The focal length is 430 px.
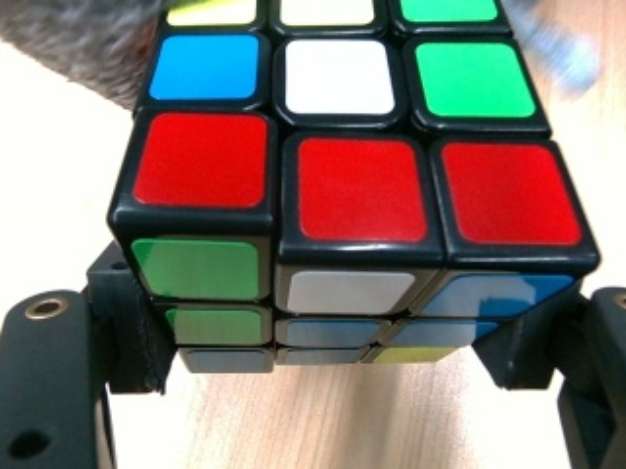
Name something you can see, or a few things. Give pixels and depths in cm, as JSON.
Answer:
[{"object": "cube", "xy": [353, 184], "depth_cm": 6.3}]

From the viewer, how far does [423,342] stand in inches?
3.52

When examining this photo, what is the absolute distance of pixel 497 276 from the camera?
0.07 meters

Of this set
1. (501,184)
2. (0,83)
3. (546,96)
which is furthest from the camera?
(0,83)

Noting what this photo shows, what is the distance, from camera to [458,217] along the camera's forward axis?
0.207 ft

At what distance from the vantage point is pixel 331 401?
13.3 centimetres

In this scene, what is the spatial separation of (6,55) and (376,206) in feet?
0.77

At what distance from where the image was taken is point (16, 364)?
5.7 cm

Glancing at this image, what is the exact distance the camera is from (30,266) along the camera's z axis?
15.9cm

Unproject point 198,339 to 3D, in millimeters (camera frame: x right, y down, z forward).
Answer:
(-24, 22, 87)

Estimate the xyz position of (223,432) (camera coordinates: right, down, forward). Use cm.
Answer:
(-2.8, 6.3, 13.2)

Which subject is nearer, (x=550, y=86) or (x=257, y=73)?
(x=257, y=73)

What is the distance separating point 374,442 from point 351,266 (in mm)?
90

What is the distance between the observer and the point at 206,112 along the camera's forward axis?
65 millimetres

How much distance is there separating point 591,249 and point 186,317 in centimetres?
6.7

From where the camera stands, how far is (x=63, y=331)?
64 mm

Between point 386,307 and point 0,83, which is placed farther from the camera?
point 0,83

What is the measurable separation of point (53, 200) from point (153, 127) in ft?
0.44
